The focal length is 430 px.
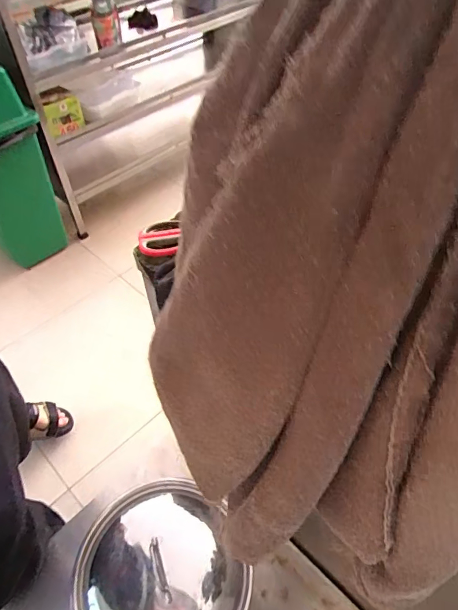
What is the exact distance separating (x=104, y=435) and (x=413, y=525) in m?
1.204

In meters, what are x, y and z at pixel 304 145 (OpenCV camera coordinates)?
(0.026, -0.055, 0.148)

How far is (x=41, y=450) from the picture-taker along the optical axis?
1.233 m

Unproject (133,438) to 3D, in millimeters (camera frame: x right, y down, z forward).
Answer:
(-285, 401, 1289)

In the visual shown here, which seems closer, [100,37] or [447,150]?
[447,150]

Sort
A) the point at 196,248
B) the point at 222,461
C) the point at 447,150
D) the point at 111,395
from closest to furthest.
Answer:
the point at 447,150
the point at 196,248
the point at 222,461
the point at 111,395

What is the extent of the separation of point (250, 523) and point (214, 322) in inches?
5.51

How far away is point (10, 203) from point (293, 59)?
1.760 m

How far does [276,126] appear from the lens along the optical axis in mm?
152

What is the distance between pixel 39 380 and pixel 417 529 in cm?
137.4

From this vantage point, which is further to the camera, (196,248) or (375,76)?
(196,248)

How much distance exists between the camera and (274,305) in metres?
0.182

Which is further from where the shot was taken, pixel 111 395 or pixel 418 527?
pixel 111 395

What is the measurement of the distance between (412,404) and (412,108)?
118mm

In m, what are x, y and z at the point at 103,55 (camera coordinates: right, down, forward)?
(-0.440, -0.879, 1.513)

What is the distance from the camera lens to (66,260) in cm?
177.4

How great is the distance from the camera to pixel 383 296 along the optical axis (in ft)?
0.515

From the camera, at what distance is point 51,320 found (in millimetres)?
1582

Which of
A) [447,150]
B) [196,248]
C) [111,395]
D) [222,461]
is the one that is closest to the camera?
[447,150]

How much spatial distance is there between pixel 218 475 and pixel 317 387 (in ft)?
0.336

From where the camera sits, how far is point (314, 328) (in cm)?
17.9

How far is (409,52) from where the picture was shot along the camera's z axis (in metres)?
0.125

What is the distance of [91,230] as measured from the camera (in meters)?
1.997
